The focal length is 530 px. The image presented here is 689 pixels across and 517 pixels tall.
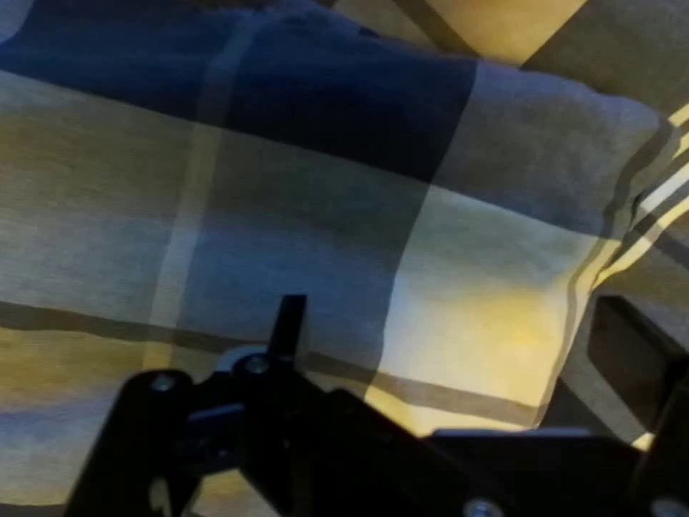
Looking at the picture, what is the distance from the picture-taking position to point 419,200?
0.619 feet

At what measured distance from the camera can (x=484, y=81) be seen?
18.1cm

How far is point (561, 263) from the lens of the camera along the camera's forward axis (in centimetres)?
20.1

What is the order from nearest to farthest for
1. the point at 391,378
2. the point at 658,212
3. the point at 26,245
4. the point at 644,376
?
the point at 644,376, the point at 26,245, the point at 391,378, the point at 658,212

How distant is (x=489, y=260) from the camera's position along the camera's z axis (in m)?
0.196

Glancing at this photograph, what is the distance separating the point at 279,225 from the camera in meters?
0.185

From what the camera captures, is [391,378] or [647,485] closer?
[647,485]

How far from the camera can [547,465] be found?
0.087 m

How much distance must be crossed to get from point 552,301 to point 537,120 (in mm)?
70

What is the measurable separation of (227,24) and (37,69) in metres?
0.063

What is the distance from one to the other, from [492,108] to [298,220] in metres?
0.077

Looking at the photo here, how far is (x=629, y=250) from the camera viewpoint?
0.231 metres

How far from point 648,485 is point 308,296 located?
0.429 feet

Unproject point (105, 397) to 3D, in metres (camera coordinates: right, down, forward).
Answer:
(-0.085, 0.049, 0.187)

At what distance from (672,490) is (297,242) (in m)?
0.136

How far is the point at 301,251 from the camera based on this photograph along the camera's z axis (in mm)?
188

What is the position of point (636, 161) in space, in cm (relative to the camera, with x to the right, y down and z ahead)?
(10.9, -3.7, 19.8)

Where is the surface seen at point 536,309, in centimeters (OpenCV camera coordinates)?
(7.5, 2.0, 20.4)

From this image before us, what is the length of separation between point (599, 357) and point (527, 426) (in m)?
0.075

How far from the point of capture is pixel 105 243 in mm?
176

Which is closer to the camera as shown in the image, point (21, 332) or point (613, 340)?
point (613, 340)

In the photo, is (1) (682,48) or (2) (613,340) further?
(1) (682,48)

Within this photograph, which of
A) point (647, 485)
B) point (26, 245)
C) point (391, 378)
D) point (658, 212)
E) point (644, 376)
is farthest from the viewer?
point (658, 212)
